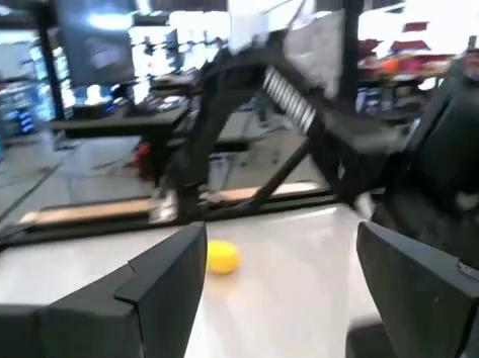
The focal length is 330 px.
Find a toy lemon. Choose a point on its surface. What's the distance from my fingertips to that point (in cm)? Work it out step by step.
Where the fingertips would meet: at (285, 242), depth ≈ 11.0 cm
Toy lemon: at (224, 259), depth ≈ 52.4 cm
Forward = object depth − fingertip depth = 52.4 − 11.0 = 41.4 cm
Right of the fingertips ≈ -5.9 cm
Down from the fingertips ≈ 9.9 cm
Distance = √(forward² + right² + down²) = √(41.4² + (-5.9)² + 9.9²) = 43.0 cm
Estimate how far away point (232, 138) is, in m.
1.217
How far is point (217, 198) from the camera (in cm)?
76.5
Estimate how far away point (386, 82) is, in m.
4.132
